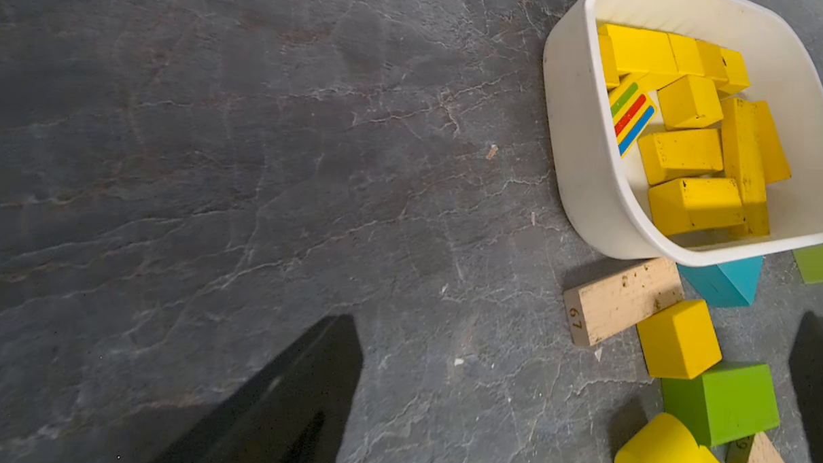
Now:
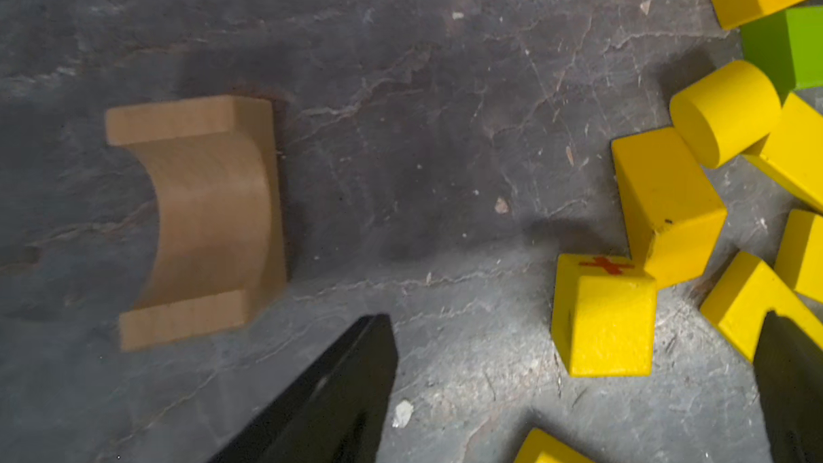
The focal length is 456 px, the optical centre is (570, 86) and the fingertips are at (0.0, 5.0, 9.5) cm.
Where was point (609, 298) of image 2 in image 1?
out of view
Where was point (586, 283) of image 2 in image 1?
out of view
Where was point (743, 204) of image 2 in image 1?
out of view
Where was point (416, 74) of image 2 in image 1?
[415, 426]
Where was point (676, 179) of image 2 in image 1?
out of view
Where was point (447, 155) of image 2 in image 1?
out of view
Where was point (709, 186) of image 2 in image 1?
out of view
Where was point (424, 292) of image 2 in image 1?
out of view
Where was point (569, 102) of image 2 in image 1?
[537, 453]
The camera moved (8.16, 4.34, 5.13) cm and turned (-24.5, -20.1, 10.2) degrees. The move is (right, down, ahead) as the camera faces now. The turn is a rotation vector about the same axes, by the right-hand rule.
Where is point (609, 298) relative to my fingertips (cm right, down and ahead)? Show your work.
Same point in image 1: out of view, so can't triangulate
Estimated depth ~ 14.7 cm
Right of the camera ~ 1.2 cm
Down from the camera ~ 6.4 cm
Offset = (right, down, depth) - fingertips = (1.2, 6.4, 14.7) - (0.0, 5.0, 9.5) = (1.2, 1.4, 5.2) cm
Between the fingers? no
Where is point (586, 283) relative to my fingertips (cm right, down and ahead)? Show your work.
Same point in image 1: out of view, so can't triangulate
Estimated depth ~ 14.6 cm
Right of the camera ~ 0.5 cm
Down from the camera ~ 5.9 cm
Offset = (right, down, depth) - fingertips = (0.5, 5.9, 14.6) - (0.0, 5.0, 9.5) = (0.5, 0.9, 5.1) cm
Between the fingers? no
